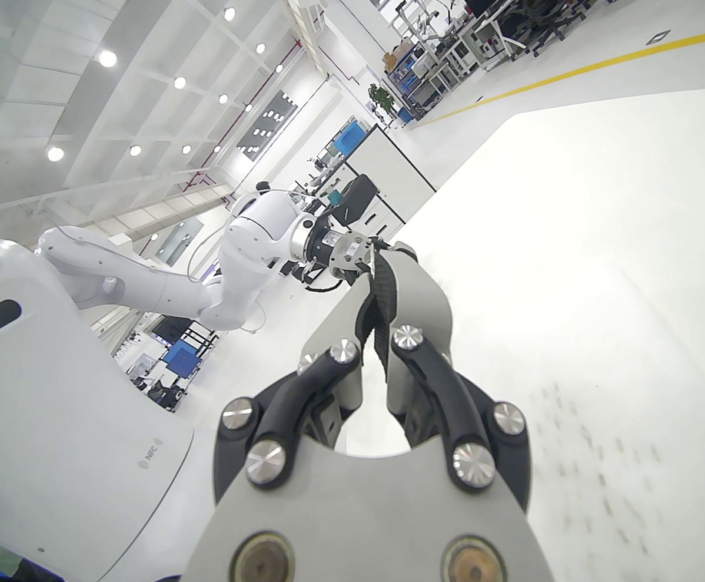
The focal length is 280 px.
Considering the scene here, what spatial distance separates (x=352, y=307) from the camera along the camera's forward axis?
107 millimetres

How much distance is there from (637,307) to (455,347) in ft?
0.54

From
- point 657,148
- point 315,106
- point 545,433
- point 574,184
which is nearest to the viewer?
point 545,433

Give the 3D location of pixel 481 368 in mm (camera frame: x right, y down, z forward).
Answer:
(127, 75, 277)

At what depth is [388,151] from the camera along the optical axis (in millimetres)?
2158

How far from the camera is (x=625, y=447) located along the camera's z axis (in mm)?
158

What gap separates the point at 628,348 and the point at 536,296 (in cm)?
9.6

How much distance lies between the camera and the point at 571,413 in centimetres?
19.3

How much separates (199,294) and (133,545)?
0.40 m

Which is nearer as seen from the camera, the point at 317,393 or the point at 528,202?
the point at 317,393

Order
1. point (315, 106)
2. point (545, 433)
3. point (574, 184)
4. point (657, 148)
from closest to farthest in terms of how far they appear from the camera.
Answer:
point (545, 433)
point (657, 148)
point (574, 184)
point (315, 106)

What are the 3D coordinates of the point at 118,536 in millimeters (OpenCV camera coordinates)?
(-252, 265, 289)

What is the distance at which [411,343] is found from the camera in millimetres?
85

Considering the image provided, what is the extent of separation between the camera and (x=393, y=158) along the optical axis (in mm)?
2184

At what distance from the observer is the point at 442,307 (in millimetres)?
97

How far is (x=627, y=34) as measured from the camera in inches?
66.55

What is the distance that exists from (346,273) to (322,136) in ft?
20.42

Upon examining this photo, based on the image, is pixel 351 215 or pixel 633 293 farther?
pixel 351 215

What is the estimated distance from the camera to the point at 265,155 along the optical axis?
5.66 meters

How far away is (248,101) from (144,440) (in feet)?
21.96

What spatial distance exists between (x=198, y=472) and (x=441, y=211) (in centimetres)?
61.2

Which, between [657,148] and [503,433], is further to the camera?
[657,148]

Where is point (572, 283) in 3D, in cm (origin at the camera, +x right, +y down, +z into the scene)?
(20.7, -0.7, 25.3)
